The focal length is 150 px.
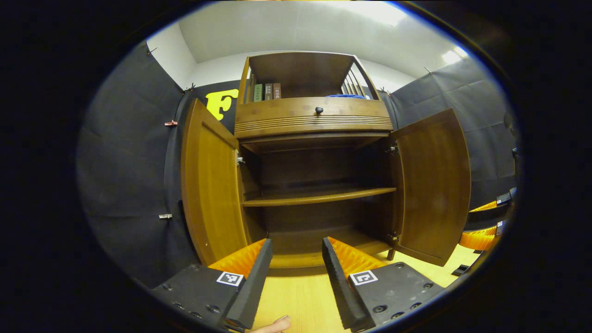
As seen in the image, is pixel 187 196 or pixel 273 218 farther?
pixel 273 218

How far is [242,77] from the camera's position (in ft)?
1.83

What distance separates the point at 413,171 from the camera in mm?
381

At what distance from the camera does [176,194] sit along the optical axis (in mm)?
776

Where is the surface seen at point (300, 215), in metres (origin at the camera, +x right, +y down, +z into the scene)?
(0.030, 0.317, 0.833)

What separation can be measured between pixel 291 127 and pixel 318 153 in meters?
0.43

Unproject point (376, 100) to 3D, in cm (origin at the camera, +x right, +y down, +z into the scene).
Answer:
(33.7, -32.2, 48.8)

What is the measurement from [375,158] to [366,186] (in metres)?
0.15

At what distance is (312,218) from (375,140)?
60.0 centimetres

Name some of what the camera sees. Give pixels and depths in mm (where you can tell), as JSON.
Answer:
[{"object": "cabinet", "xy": [314, 152], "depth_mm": 868}, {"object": "light wood floor", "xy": [300, 296]}, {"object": "small knob", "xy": [319, 110], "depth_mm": 465}]

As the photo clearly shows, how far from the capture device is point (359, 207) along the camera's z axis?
0.81m

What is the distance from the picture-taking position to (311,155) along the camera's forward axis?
86.6 cm

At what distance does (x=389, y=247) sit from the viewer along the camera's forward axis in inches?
17.66

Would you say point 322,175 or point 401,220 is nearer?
point 401,220

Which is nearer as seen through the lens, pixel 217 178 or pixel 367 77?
pixel 217 178

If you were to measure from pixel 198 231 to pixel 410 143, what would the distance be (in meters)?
0.63

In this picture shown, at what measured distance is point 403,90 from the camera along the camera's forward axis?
1.13m

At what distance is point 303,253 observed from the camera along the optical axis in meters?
0.57
